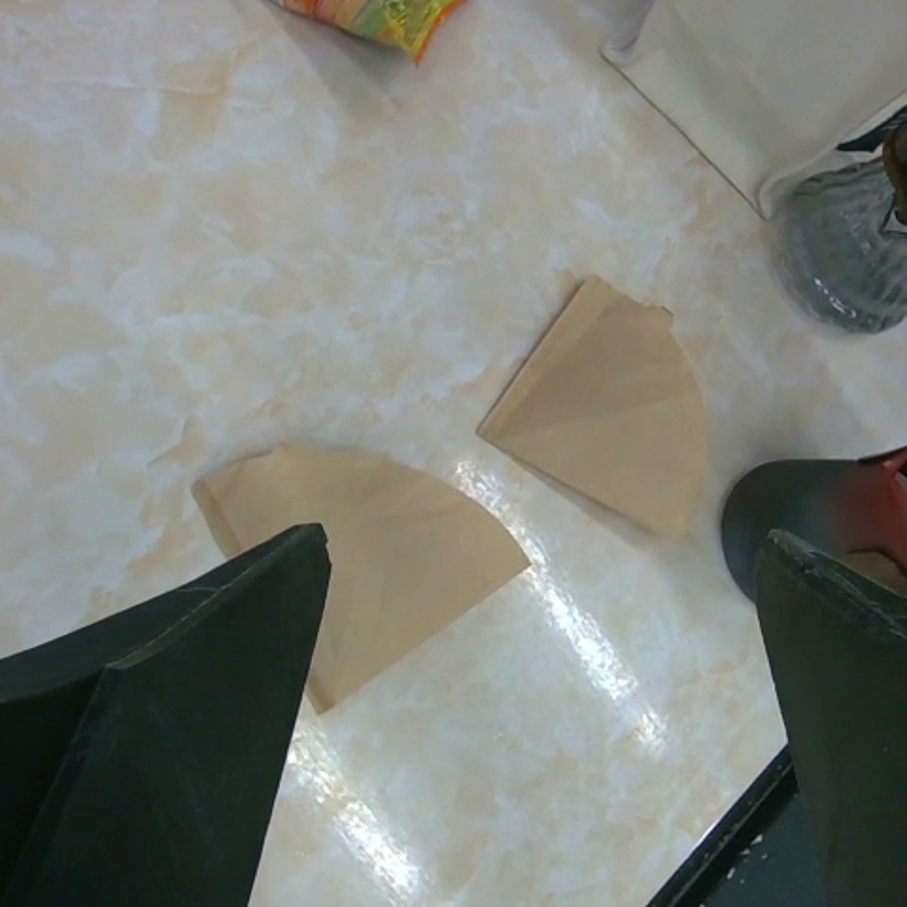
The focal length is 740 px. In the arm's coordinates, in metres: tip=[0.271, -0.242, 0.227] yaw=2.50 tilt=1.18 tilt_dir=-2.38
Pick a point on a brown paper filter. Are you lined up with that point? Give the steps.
Brown paper filter: pixel (418, 552)
Where the gripper would land if it went straight down: (381, 611)
Error right in the picture ≈ 0.014 m
Error up in the picture ≈ 0.026 m
Picture right, in the arm's axes = (cos(yaw), sin(yaw)) = (cos(2.50), sin(2.50)) = (-0.801, 0.598)
Picture up, in the arm's axes = (-sin(yaw), cos(yaw)) = (-0.598, -0.801)
Move = error right · picture right + error up · picture up = 0.014 · (-0.801, 0.598) + 0.026 · (-0.598, -0.801) = (-0.027, -0.012) m
Target = tip + move = (0.271, -0.242) + (-0.027, -0.012) = (0.244, -0.254) m
Length of the move = √((-0.027)² + (-0.012)²) = 0.030 m
Lined up (within 0.02 m)? 0.030 ≥ 0.02, so no
